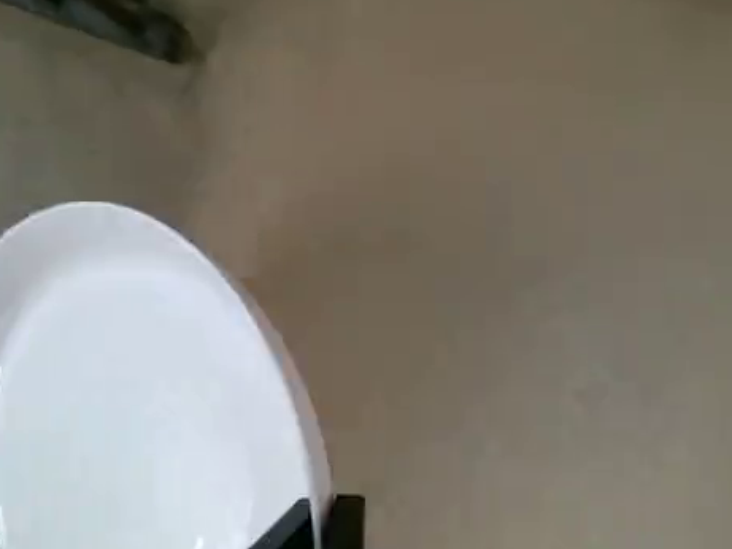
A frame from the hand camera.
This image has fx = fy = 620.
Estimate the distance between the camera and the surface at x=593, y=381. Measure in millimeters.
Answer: It's 339 millimeters away.
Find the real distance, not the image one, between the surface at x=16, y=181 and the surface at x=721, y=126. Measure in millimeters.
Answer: Close to 368 millimeters.
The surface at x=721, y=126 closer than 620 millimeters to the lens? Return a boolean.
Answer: True
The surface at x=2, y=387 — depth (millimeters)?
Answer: Estimated at 214 millimeters.
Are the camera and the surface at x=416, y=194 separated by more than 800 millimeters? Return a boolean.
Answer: False
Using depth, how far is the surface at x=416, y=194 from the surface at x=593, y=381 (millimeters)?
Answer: Estimated: 143 millimeters.
